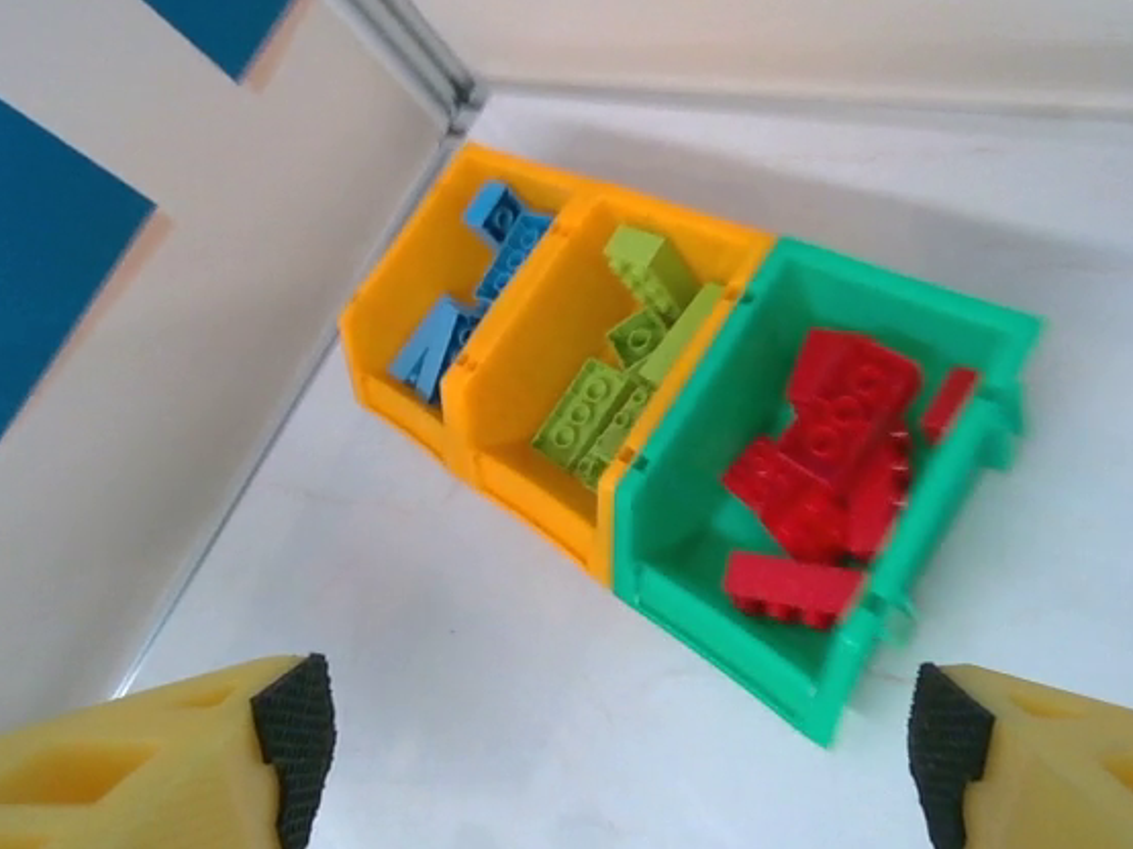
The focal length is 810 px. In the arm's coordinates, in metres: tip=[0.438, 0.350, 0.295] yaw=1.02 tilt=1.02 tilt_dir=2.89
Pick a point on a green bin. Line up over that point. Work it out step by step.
Green bin: at (733, 631)
Where the gripper would land: (929, 794)
Gap right in the image: about -0.064 m
Gap up in the image: about 0.062 m
Image right, in the arm's axes = (cos(yaw), sin(yaw)) = (cos(1.02), sin(1.02)) = (0.523, 0.852)
Image up, in the arm's axes = (-sin(yaw), cos(yaw)) = (-0.852, 0.523)
Move = gap right * image right + gap up * image up = -0.064 * (0.523, 0.852) + 0.062 * (-0.852, 0.523) = (-0.086, -0.022) m
New position = tip + move = (0.438, 0.350) + (-0.086, -0.022) = (0.352, 0.328) m
Distance to move = sqrt((-0.086)^2 + (-0.022)^2) = 0.089 m
Lined up before moving (within 0.02 m)? 0.089 >= 0.02, so no
